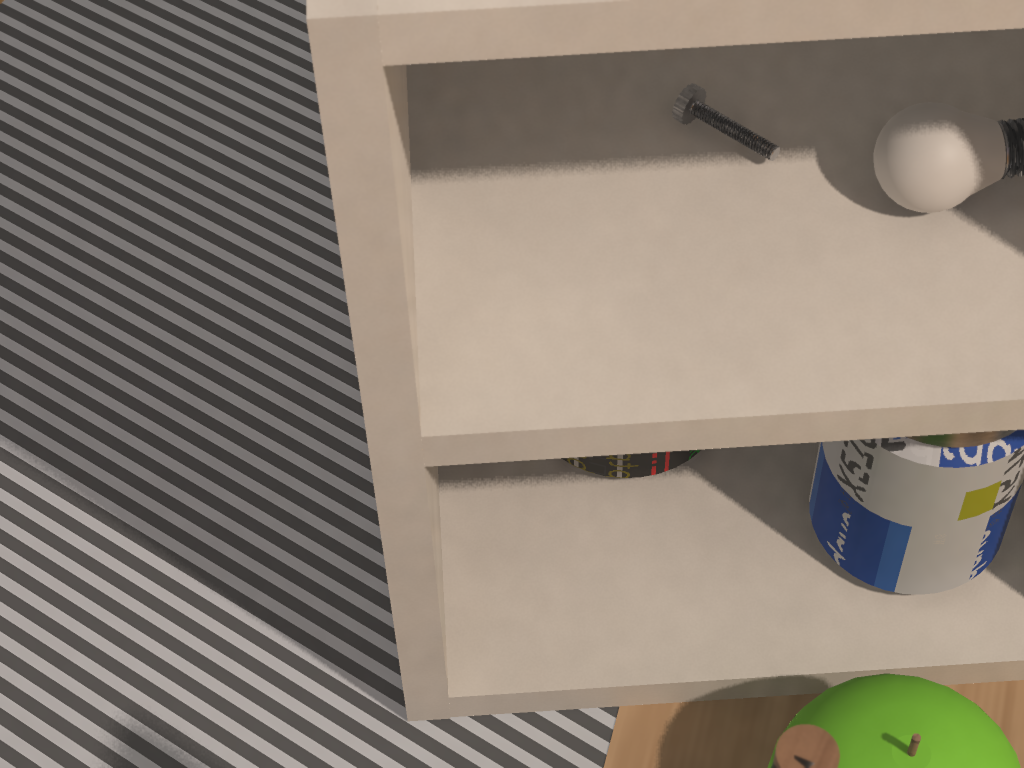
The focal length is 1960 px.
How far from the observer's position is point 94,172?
0.80 meters

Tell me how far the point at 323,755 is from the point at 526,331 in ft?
0.61

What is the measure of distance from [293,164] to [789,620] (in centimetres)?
28.9

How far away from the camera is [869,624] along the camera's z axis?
0.66m

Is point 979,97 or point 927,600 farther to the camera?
point 927,600

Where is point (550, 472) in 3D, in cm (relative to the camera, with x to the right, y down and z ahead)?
(1.4, 3.1, 69.5)

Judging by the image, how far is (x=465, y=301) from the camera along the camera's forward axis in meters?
0.55

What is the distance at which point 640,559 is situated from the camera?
0.67 metres

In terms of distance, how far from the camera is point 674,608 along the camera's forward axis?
0.66 m

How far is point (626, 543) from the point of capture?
677mm

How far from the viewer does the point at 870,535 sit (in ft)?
2.09

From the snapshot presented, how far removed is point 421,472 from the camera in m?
0.53

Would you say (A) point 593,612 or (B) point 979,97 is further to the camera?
(A) point 593,612

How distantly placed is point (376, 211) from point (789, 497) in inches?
11.18

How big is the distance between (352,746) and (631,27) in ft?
1.06

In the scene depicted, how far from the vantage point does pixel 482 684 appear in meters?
0.65

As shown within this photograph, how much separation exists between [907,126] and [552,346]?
11.6cm

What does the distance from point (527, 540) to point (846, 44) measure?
0.20 m

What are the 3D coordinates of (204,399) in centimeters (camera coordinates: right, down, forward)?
(-11.5, 0.6, 73.5)

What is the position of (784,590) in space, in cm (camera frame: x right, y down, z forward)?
(9.2, 7.0, 66.5)

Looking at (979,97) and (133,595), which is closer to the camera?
(979,97)
